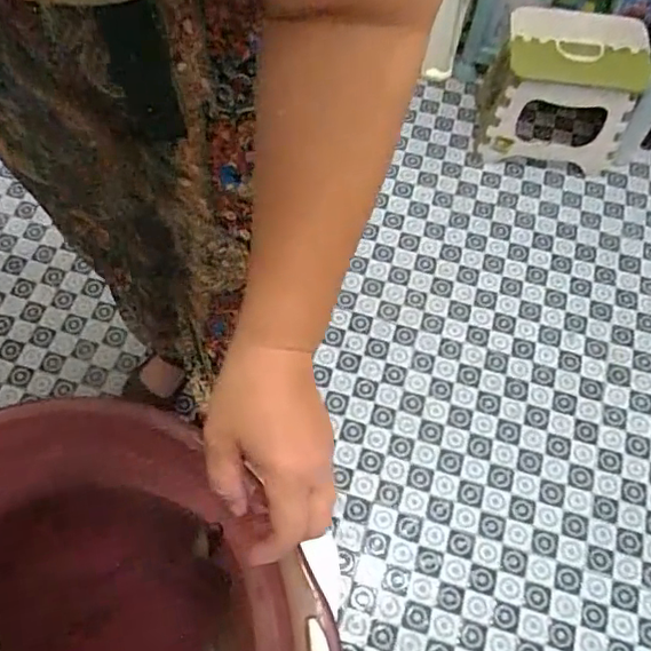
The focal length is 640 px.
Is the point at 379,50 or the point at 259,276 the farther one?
the point at 259,276

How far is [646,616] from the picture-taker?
0.898 metres

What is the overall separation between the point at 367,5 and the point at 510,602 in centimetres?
82.3

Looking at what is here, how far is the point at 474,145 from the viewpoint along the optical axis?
125.7cm

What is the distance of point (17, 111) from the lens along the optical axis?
1.694ft

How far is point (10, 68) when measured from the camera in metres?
0.474

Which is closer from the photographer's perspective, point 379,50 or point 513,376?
point 379,50

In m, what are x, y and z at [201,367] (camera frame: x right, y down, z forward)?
(-0.154, 0.053, 0.791)

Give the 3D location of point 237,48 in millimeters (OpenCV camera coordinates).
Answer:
(-63, -197, 466)

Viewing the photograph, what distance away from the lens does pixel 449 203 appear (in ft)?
4.006

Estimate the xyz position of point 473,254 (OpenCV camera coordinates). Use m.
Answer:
(0.259, -0.124, 1.170)

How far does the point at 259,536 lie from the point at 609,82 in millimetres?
1088

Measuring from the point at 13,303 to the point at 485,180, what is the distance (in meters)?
0.885

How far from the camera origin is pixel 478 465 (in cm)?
97.5

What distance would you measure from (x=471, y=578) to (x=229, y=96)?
0.721 meters

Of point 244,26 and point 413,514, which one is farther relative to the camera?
point 413,514

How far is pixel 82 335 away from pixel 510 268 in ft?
2.431

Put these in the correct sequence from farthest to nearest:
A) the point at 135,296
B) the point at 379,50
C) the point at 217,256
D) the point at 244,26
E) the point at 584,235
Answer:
the point at 584,235 → the point at 135,296 → the point at 217,256 → the point at 244,26 → the point at 379,50

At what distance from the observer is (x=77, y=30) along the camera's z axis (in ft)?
1.394

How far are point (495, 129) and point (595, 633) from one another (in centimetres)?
85.5

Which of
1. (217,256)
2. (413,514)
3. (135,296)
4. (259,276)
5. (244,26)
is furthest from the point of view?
(413,514)

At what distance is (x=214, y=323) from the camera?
737 mm

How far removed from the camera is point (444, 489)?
952 mm
